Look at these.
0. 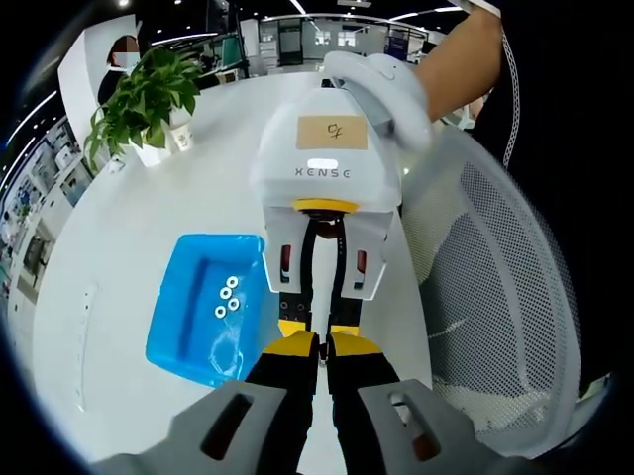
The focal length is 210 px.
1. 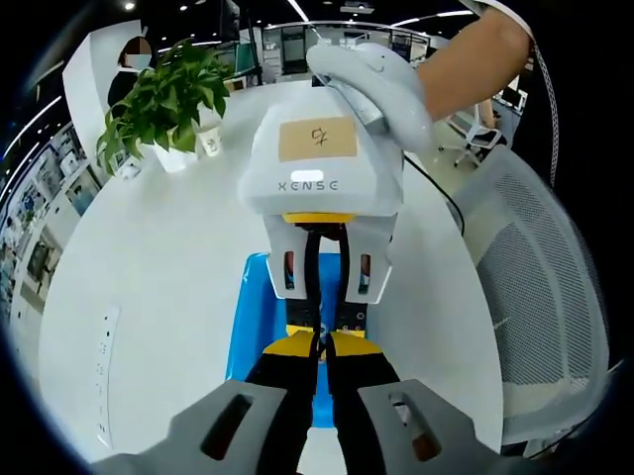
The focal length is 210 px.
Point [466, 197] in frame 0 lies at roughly 23.9 cm from the camera.
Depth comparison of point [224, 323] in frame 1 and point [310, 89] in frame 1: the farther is point [224, 323] in frame 1.
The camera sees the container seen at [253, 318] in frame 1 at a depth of 20.5 cm.
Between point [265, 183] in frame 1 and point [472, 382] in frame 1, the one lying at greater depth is point [472, 382] in frame 1.
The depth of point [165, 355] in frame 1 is 18.3 cm.
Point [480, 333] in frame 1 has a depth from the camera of 19.0 cm.
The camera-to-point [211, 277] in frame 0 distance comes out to 24.9 cm.
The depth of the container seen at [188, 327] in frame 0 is 20.7 cm.
